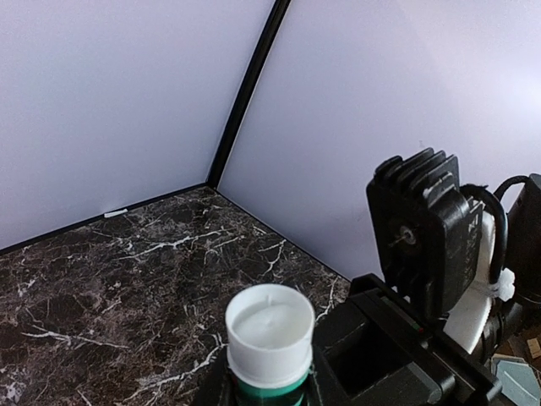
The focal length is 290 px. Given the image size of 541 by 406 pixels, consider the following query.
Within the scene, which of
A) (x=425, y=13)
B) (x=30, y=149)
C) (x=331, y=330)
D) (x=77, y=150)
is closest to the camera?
(x=331, y=330)

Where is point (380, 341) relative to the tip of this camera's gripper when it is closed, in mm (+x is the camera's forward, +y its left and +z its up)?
(26, -53, -10)

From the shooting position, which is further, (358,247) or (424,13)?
(358,247)

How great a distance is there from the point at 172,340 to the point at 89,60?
1.586 ft

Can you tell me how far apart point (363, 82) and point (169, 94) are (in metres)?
0.47

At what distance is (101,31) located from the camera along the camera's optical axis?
0.38 metres

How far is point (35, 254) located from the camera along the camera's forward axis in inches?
16.26

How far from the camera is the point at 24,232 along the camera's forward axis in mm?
428

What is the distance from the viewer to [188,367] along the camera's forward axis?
379 millimetres

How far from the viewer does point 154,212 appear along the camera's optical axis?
2.190ft

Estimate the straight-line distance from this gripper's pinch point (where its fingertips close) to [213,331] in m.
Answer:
0.41

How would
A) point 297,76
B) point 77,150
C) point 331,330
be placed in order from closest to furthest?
point 331,330 → point 77,150 → point 297,76

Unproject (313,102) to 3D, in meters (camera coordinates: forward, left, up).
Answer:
(0.738, -0.133, 0.271)

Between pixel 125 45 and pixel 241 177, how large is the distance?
1.808 ft

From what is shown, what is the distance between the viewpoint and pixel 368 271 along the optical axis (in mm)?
771

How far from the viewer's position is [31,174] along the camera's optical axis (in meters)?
0.40

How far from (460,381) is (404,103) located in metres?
0.67

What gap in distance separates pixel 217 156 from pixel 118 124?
0.41 meters

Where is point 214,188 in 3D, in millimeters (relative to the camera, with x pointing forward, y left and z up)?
(953, 163, 53)

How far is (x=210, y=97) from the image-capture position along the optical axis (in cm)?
72.5

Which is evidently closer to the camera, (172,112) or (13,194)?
(13,194)

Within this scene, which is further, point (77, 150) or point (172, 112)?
point (172, 112)

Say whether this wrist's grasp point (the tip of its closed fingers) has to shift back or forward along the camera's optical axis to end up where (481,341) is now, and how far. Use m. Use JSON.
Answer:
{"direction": "forward", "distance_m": 0.030}

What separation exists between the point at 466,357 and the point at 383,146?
65.3 centimetres

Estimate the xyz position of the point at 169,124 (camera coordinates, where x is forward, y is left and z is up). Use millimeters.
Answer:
(656, 226, 191)

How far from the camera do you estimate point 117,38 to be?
0.41m

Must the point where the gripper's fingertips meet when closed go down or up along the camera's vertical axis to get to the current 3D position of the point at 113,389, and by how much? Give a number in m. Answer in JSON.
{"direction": "down", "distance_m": 0.194}
